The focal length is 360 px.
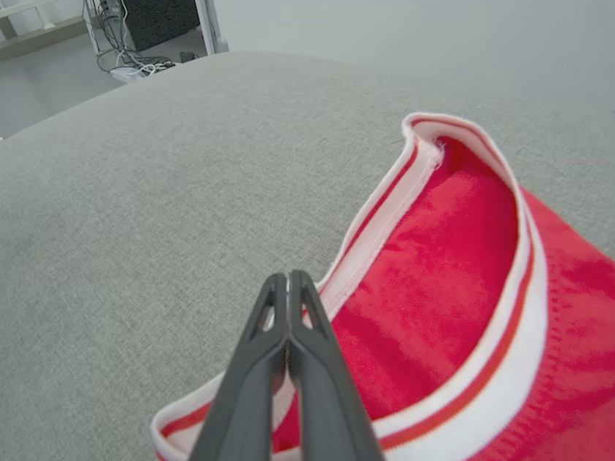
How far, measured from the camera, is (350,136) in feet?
0.942

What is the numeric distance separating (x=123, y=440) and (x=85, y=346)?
0.056 metres

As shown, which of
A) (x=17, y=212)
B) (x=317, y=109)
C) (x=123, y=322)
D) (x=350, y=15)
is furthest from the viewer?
(x=350, y=15)

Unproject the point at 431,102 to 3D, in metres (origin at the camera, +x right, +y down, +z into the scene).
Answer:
(0.109, -0.113, 0.321)

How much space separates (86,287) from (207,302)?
0.079m

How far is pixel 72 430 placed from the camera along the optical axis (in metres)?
0.149

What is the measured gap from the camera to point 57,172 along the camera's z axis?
0.290 m

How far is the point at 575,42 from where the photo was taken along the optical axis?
1.709ft

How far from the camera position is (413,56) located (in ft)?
2.218

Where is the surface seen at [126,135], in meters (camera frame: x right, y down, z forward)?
(-0.172, -0.091, 0.326)

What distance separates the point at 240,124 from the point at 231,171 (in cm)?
7.9

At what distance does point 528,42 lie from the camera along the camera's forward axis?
55.6 centimetres

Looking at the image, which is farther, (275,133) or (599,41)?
(599,41)

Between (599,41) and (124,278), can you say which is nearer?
(124,278)

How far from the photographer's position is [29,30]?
7.453 ft

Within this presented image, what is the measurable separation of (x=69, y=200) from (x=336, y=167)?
0.666ft

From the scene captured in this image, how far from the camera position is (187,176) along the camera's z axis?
261mm
